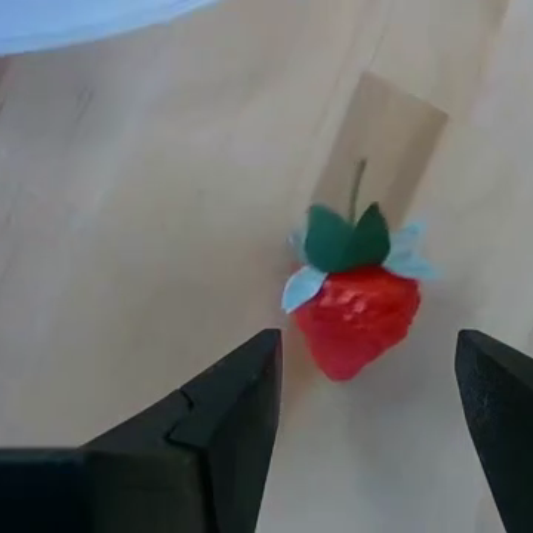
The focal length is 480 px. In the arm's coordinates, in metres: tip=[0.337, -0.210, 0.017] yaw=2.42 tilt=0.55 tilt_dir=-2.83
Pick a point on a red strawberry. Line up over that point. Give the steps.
Red strawberry: pixel (359, 314)
Spot straight below the gripper: (363, 352)
Error right in the picture ~ -0.003 m
Error up in the picture ~ 0.009 m
Picture right, in the arm's axes = (cos(yaw), sin(yaw)) = (cos(2.42), sin(2.42)) = (-0.751, 0.661)
Picture up, in the arm's axes = (-sin(yaw), cos(yaw)) = (-0.661, -0.751)
Move = error right * picture right + error up * picture up = -0.003 * (-0.751, 0.661) + 0.009 * (-0.661, -0.751) = (-0.004, -0.009) m
Target = tip + move = (0.337, -0.210) + (-0.004, -0.009) = (0.333, -0.219) m
Length of the move = sqrt((-0.004)**2 + (-0.009)**2) = 0.010 m
Already lined up (within 0.02 m)? 0.010 < 0.02, so yes
